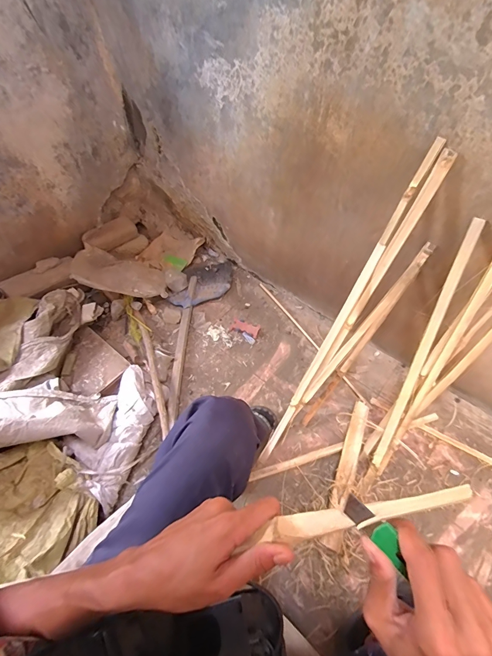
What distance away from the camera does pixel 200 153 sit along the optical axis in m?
1.076

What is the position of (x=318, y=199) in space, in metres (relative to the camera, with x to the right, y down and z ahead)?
(0.199, -0.354, 0.921)

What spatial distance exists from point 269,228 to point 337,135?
15.59 inches

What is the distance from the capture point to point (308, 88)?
738 mm

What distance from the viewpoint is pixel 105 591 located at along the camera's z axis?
0.295 metres

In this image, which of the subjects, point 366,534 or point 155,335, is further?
point 155,335

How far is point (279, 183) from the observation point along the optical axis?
3.150 feet

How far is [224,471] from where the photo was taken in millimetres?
465

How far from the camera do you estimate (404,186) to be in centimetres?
73.4

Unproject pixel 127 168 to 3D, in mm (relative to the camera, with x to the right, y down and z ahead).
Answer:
(-458, -617, 1299)

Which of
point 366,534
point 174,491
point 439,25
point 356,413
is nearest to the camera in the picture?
point 366,534

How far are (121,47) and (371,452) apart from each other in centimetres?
136.2

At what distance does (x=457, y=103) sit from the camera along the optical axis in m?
0.592

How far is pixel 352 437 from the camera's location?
3.119 ft

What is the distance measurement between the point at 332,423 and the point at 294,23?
3.205 ft

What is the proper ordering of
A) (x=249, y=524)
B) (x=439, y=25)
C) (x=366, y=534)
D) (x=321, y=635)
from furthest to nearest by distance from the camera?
1. (x=321, y=635)
2. (x=439, y=25)
3. (x=249, y=524)
4. (x=366, y=534)

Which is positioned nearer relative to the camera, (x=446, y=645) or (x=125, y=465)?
(x=446, y=645)

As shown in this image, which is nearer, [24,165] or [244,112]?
[244,112]

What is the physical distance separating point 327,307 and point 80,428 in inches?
32.63

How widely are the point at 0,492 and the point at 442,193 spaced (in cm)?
122.0

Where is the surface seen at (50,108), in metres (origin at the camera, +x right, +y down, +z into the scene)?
(-0.598, -0.672, 1.026)

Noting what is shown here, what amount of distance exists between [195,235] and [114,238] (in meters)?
0.326

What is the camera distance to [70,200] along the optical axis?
4.014 ft
